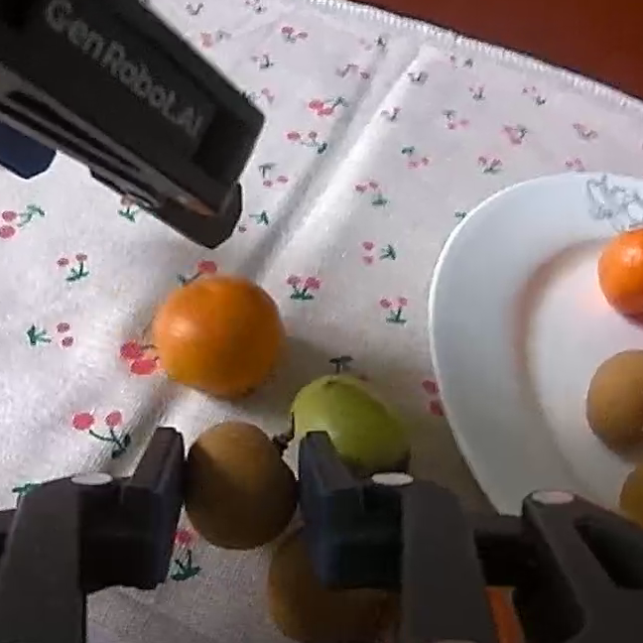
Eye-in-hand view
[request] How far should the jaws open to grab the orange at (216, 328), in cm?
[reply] 3.4
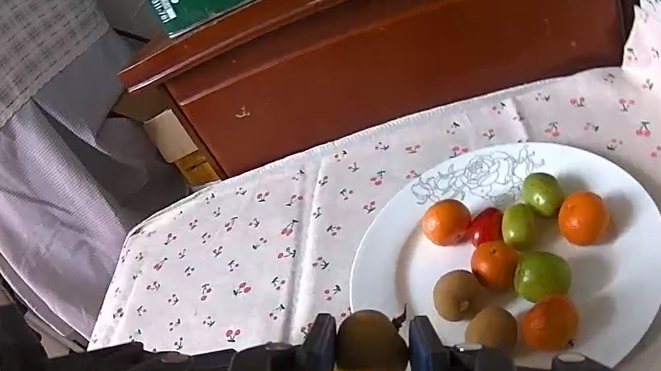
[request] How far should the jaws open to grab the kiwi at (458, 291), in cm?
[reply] 2.8
